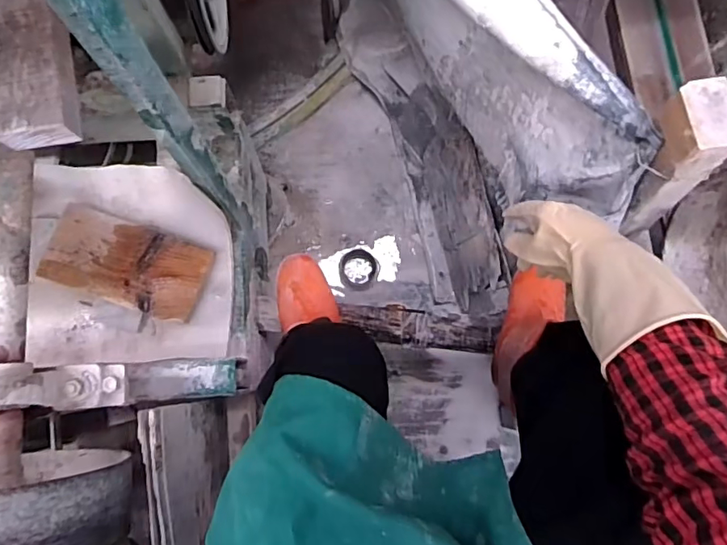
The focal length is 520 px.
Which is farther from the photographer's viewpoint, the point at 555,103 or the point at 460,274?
the point at 460,274

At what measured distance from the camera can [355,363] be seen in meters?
0.551

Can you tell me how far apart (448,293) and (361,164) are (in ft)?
1.226

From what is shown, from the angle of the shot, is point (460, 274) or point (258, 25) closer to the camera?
point (460, 274)

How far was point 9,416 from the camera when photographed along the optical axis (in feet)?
1.780

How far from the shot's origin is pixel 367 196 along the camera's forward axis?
124.1 centimetres

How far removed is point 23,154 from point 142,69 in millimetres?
271

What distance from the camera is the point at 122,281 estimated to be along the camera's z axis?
0.759 meters

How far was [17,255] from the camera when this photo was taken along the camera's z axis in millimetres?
579

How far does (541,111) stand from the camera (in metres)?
0.768

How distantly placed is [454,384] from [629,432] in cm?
79.4

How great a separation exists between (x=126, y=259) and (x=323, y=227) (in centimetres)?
53.2

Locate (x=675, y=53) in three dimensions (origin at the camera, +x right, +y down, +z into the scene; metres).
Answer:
(0.488, -0.342, 0.818)

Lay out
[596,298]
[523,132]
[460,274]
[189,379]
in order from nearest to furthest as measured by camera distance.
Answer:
[596,298], [189,379], [523,132], [460,274]

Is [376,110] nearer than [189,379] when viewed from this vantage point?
No

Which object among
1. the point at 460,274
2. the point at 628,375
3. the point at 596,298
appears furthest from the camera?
the point at 460,274

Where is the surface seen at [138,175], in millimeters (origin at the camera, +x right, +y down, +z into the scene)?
(-346, -149, 800)

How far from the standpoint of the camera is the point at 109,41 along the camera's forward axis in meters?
0.378

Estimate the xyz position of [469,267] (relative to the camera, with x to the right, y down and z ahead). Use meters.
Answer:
(0.228, -0.010, 1.120)

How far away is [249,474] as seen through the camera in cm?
46.1

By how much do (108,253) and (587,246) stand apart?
648 mm

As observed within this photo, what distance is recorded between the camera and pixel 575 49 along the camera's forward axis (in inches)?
24.16

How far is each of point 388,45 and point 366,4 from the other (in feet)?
0.343
